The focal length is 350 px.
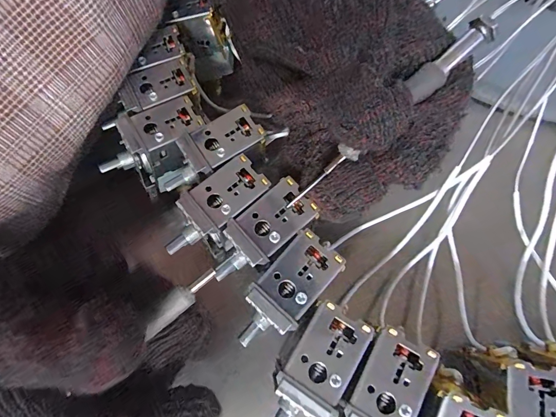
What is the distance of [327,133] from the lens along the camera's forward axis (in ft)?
0.534

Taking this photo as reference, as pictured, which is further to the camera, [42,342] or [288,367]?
[288,367]

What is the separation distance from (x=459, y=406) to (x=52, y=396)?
0.464 ft

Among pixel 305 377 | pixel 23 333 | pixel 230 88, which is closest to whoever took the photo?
pixel 23 333

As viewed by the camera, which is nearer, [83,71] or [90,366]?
[90,366]

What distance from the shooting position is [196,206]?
0.493 feet

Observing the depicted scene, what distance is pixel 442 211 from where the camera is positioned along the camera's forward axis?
200 millimetres

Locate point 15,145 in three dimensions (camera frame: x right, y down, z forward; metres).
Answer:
(-0.107, -0.026, 0.135)

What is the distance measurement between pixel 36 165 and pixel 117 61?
5.8cm

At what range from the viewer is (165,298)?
142 millimetres

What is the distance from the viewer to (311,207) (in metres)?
0.152

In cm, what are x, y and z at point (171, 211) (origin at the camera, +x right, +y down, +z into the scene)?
(-7.1, 0.2, 22.7)

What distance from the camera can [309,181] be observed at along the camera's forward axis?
153mm

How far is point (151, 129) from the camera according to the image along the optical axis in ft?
0.537

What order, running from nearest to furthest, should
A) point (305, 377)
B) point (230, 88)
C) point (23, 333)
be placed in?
point (23, 333)
point (305, 377)
point (230, 88)

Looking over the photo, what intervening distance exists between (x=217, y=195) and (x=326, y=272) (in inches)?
2.21

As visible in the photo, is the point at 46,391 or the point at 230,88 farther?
the point at 230,88

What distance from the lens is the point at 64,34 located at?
13.6 centimetres

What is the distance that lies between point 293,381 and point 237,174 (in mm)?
86

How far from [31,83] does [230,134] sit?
0.280 ft

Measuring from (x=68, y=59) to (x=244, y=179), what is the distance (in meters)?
0.090

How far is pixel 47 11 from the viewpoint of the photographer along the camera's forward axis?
0.424 feet

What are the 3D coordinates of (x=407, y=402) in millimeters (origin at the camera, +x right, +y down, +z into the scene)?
(44, 67, 128)
